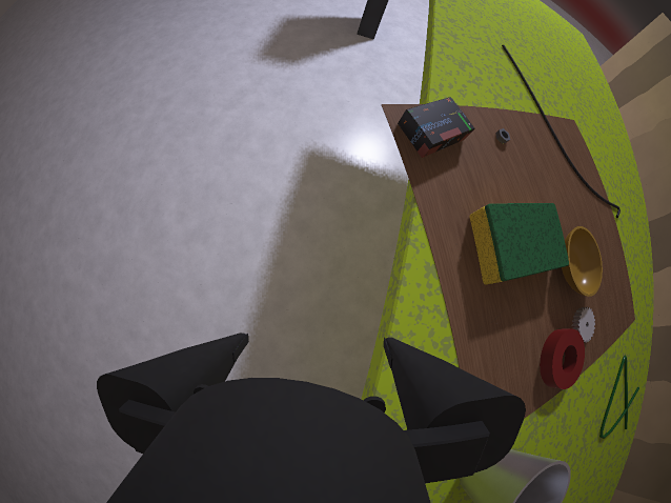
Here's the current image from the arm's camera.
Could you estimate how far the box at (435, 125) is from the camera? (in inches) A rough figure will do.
10
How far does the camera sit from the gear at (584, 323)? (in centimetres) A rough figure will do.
26
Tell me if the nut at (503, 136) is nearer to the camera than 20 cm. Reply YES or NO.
NO.
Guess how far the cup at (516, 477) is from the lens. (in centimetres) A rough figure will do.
15
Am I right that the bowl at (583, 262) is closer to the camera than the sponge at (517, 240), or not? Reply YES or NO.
NO.
